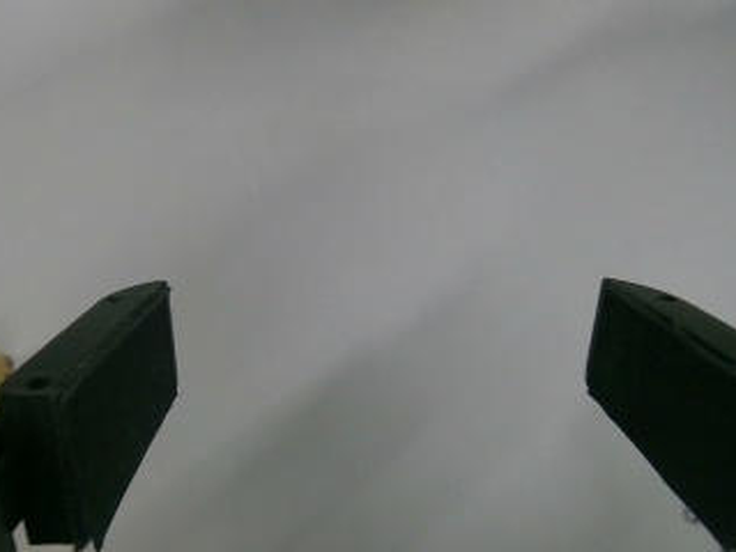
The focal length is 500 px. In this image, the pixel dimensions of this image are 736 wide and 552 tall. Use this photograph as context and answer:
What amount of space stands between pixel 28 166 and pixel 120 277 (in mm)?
73

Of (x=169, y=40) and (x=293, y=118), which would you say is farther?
(x=169, y=40)

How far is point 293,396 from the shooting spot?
14.5 cm

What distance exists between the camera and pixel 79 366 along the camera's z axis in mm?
65

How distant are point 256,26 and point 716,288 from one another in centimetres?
21.2

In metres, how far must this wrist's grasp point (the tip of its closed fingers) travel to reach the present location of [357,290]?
0.048

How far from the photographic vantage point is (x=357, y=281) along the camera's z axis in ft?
0.537

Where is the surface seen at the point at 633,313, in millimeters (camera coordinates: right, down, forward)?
(43, 6, 86)

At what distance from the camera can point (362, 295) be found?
16.1 cm

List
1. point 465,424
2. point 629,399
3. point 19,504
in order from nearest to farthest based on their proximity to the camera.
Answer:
point 19,504 < point 629,399 < point 465,424

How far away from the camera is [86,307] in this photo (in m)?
0.159

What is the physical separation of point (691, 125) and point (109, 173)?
0.222 m

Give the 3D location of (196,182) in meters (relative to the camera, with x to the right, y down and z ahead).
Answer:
(-0.065, -0.035, 0.185)

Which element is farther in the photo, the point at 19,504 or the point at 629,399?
the point at 629,399

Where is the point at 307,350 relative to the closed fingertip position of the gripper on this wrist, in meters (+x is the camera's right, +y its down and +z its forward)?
(-0.019, 0.015, 0.038)

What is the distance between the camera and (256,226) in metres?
0.175

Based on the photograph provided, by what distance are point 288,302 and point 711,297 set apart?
0.131 meters

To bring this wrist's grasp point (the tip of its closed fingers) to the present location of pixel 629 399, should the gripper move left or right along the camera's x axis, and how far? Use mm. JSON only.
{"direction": "right", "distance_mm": 44}

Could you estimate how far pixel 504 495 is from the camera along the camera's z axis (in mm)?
133

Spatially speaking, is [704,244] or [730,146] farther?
[730,146]

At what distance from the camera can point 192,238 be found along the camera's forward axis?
0.565 feet

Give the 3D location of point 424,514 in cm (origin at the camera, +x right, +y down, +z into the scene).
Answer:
(1.4, 6.2, 13.0)

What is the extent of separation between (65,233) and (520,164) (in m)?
0.169

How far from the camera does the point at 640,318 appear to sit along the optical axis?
0.276 ft

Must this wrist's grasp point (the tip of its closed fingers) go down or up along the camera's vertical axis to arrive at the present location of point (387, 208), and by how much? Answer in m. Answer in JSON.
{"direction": "up", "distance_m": 0.031}

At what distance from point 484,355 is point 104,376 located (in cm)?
11.0

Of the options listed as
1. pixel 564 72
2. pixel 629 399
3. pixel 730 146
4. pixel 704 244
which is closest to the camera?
pixel 629 399
